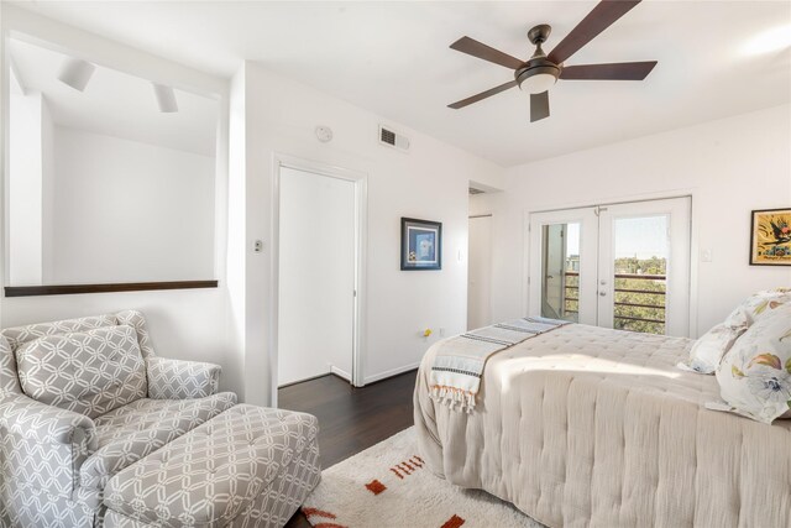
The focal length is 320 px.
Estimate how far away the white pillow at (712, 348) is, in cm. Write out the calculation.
Edges: (678, 366), (746, 327)
Real span: about 37.3 cm
Span in pixels = sqrt((746 - 678)^2 + (366 - 327)^2) = 78 px
Distance = focal length * real span / span in pixels = 320 * 37.3 / 78 = 153.0 cm
